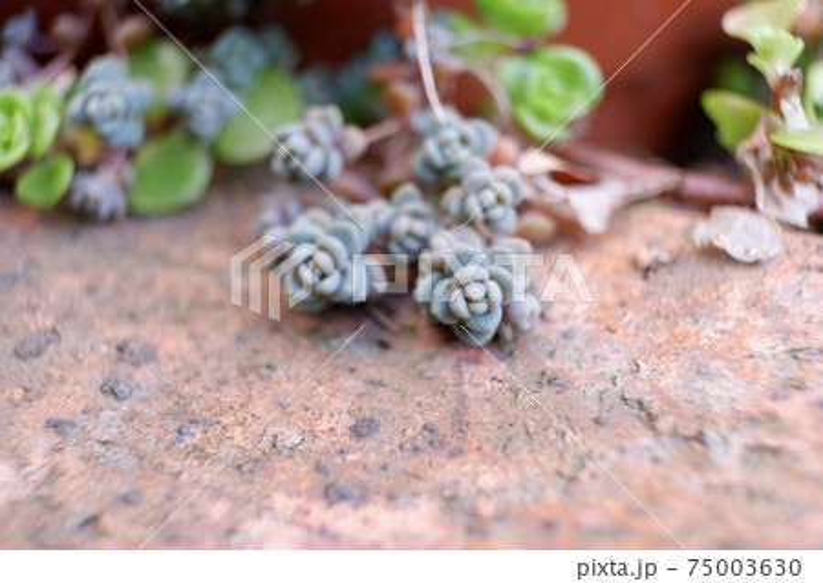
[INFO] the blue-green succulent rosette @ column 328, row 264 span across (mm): 12
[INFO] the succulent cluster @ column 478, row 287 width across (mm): 15
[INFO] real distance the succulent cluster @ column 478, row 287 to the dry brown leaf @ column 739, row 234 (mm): 38
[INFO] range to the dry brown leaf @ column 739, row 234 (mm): 152
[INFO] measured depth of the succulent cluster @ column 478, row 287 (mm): 138
